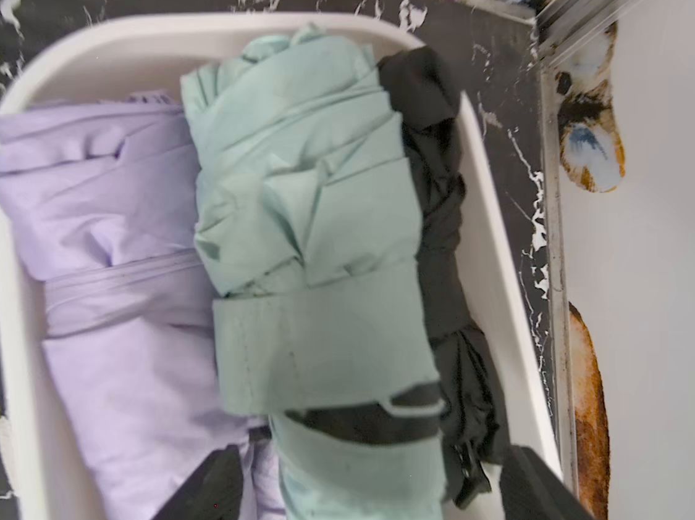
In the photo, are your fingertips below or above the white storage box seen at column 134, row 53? Below
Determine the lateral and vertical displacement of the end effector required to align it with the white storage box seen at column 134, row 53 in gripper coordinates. Left by 8.5 centimetres, then up by 7.6 centimetres
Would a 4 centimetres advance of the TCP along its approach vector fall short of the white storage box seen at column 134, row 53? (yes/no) Yes
